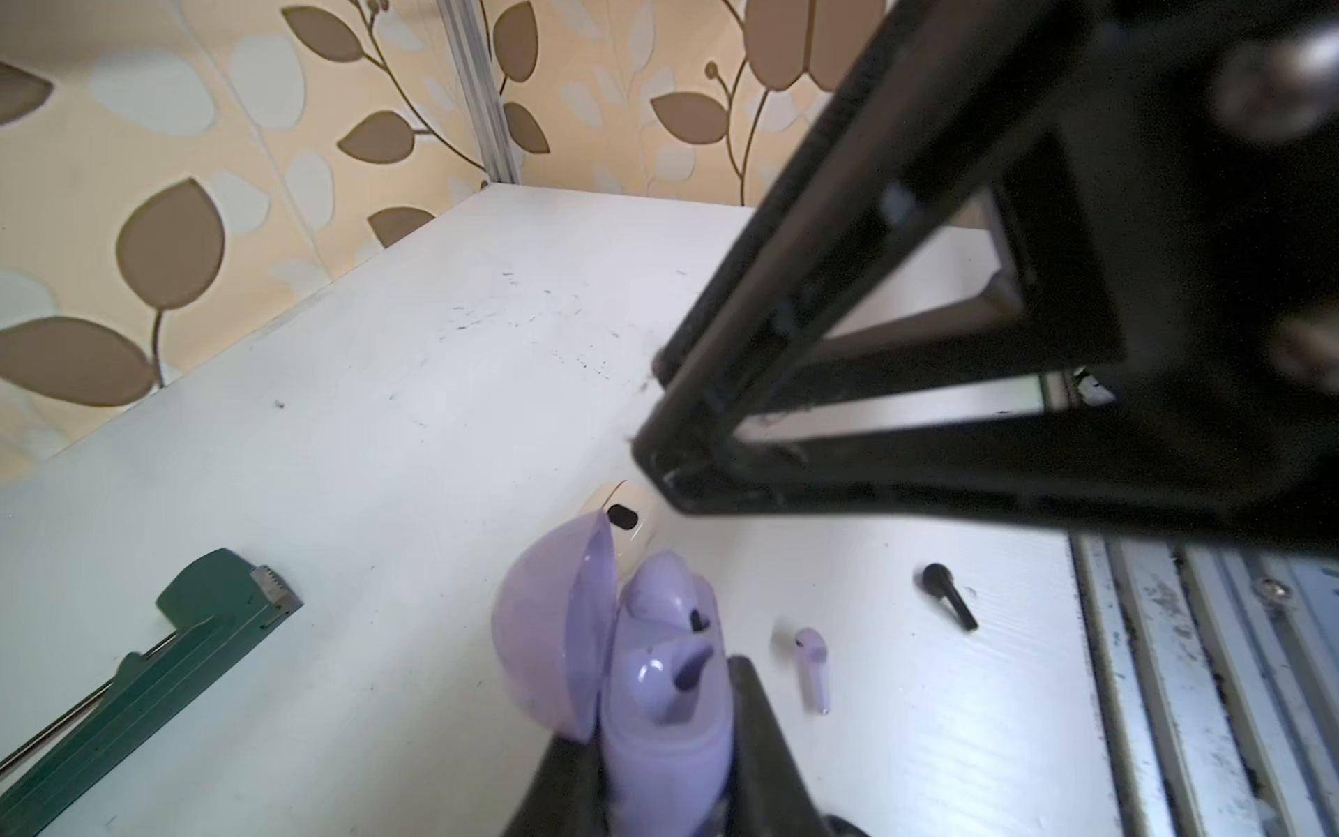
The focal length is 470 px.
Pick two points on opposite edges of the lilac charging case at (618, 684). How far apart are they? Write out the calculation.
True size ≈ 3.4 cm
Opposite edges: (555, 732), (717, 612)
Apparent size = sqrt((717 - 555)^2 + (732 - 612)^2) = 202 px
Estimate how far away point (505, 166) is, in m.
0.746
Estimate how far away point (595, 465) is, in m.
0.316
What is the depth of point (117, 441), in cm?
37.4
